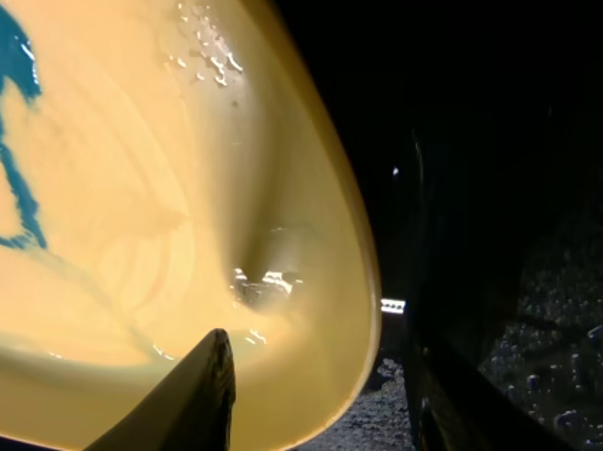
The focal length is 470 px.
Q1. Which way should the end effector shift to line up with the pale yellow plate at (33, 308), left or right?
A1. left

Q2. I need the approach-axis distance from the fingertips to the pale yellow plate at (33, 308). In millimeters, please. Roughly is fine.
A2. ~33 millimeters

